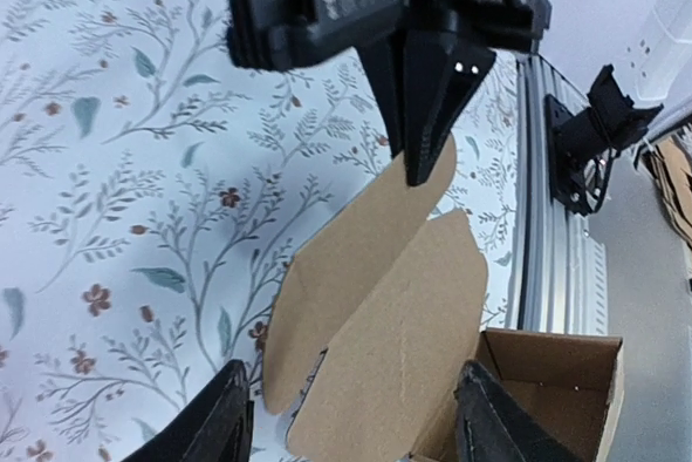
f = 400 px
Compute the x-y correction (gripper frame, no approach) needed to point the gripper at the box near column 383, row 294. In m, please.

Right 0.015 metres / down 0.051 metres.

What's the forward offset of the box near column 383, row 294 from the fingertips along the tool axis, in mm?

92 millimetres.

